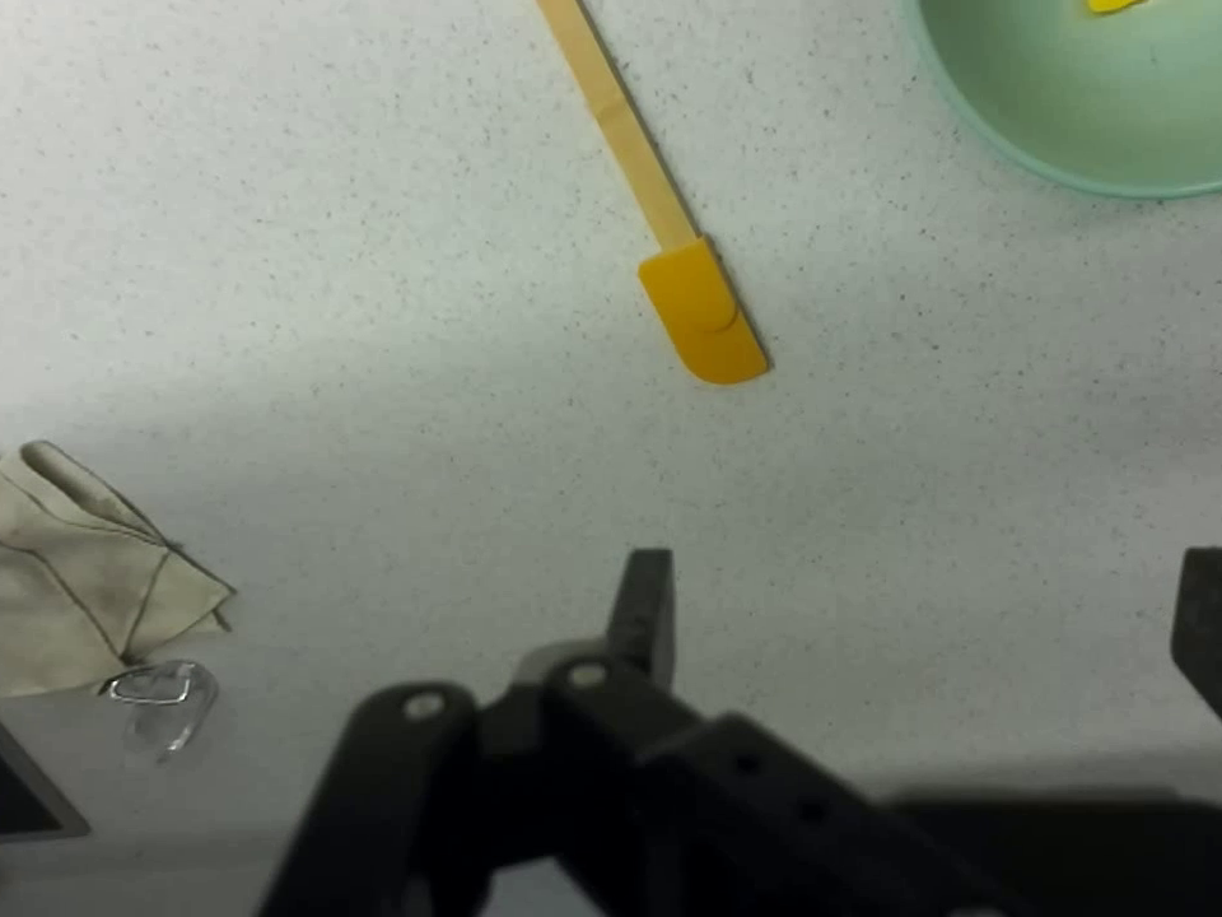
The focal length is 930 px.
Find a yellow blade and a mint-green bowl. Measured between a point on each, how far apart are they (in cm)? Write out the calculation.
Yellow blade: pixel (682, 278), depth: about 40.9 cm
Mint-green bowl: pixel (1158, 99), depth: about 33.2 cm
Offset across the image: about 18.1 cm
Depth offset = 40.9 - 33.2 = 7.7 cm
Straight-line distance = sqrt(offset across the image^2 + depth offset^2) = sqrt(18.1^2 + 7.7^2) = 19.7 cm
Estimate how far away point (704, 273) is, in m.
0.406
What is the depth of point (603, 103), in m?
0.374
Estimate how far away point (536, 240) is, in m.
0.412
